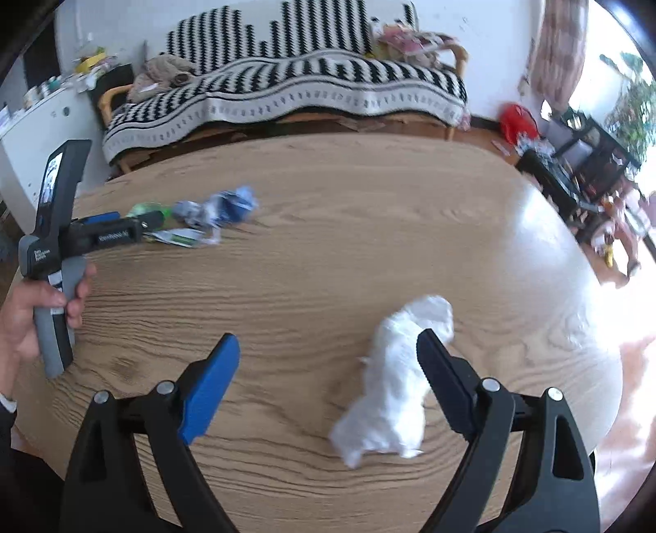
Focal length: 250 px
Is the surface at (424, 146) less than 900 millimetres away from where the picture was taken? Yes
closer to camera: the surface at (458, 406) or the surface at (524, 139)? The surface at (458, 406)
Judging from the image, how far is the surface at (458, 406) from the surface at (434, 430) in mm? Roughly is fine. 104 millimetres
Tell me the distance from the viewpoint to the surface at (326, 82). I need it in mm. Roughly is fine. 733 millimetres
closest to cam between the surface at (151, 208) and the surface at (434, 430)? The surface at (434, 430)
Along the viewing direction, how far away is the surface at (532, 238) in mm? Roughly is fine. 245 millimetres
